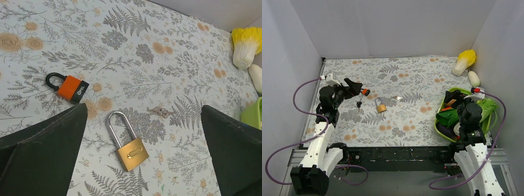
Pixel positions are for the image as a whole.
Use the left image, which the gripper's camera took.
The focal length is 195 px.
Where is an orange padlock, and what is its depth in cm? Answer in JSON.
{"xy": [69, 87], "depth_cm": 34.6}
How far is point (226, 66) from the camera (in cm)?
74.5
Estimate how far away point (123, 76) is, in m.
0.452
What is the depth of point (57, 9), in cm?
42.3
